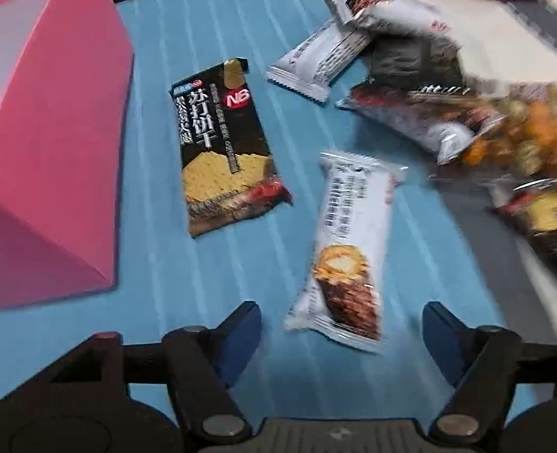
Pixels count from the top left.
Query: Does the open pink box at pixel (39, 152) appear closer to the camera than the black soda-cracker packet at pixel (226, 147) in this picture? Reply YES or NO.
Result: YES
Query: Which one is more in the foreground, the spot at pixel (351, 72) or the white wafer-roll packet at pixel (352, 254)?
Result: white wafer-roll packet at pixel (352, 254)
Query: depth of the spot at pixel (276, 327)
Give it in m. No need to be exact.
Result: 0.19
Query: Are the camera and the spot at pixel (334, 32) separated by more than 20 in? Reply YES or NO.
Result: NO
